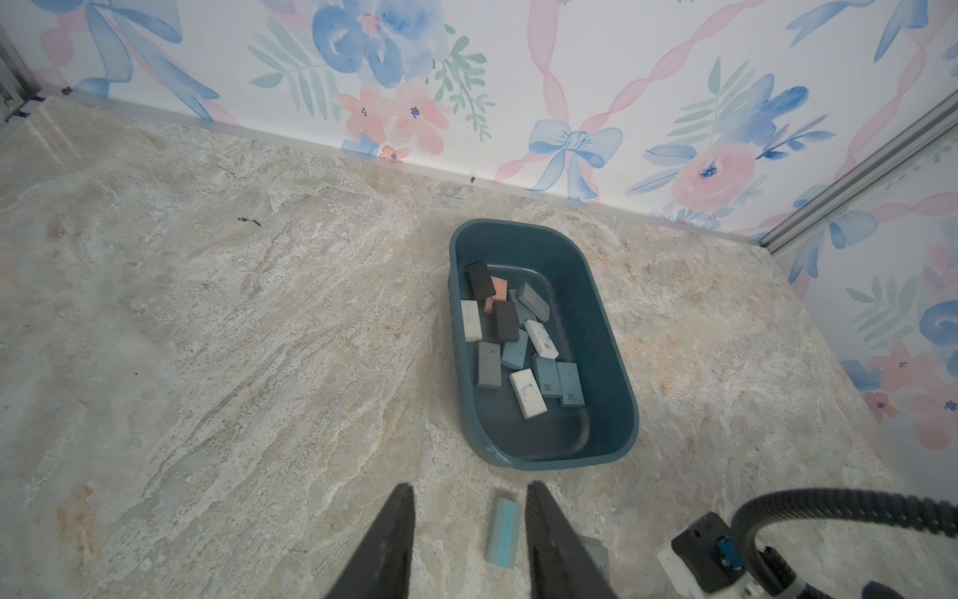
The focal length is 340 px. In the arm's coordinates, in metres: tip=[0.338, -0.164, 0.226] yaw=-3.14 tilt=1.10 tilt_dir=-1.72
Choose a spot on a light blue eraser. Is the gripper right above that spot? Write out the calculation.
Light blue eraser: at (503, 535)
Where the gripper would land: (394, 534)
Gap right in the image ≈ 0.086 m
Gap up in the image ≈ 0.000 m
Image right, in the arm's axes = (cos(yaw), sin(yaw)) = (cos(-3.14), sin(-3.14)) = (-1.000, -0.002)
Image up, in the arm's axes = (-sin(yaw), cos(yaw)) = (0.002, -1.000)
Move = gap right × image right + gap up × image up = 0.086 × (-1.000, -0.002) + 0.000 × (0.002, -1.000) = (-0.086, 0.000) m
Target = tip + move = (0.338, -0.164) + (-0.086, 0.000) = (0.252, -0.164) m
Distance to move = √((-0.086)² + 0.000²) = 0.086 m
Lined up (within 0.02 m)? 0.086 ≥ 0.02, so no
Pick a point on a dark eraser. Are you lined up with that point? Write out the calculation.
Dark eraser: at (477, 271)
Where the gripper would land: (394, 534)
Gap right in the image ≈ 0.062 m
Gap up in the image ≈ 0.246 m
Image right, in the arm's axes = (cos(yaw), sin(yaw)) = (cos(-3.14), sin(-3.14)) = (-1.000, -0.002)
Image up, in the arm's axes = (-sin(yaw), cos(yaw)) = (0.002, -1.000)
Move = gap right × image right + gap up × image up = 0.062 × (-1.000, -0.002) + 0.246 × (0.002, -1.000) = (-0.062, -0.246) m
Target = tip + move = (0.338, -0.164) + (-0.062, -0.246) = (0.276, -0.410) m
Distance to move = √((-0.062)² + (-0.246)²) = 0.254 m
Lined up (within 0.02 m)? 0.254 ≥ 0.02, so no
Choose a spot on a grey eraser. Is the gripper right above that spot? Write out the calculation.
Grey eraser: at (487, 350)
Where the gripper would land: (394, 534)
Gap right in the image ≈ 0.074 m
Gap up in the image ≈ 0.152 m
Image right, in the arm's axes = (cos(yaw), sin(yaw)) = (cos(-3.14), sin(-3.14)) = (-1.000, -0.002)
Image up, in the arm's axes = (-sin(yaw), cos(yaw)) = (0.002, -1.000)
Move = gap right × image right + gap up × image up = 0.074 × (-1.000, -0.002) + 0.152 × (0.002, -1.000) = (-0.074, -0.152) m
Target = tip + move = (0.338, -0.164) + (-0.074, -0.152) = (0.264, -0.316) m
Distance to move = √((-0.074)² + (-0.152)²) = 0.169 m
Lined up (within 0.02 m)? 0.169 ≥ 0.02, so no
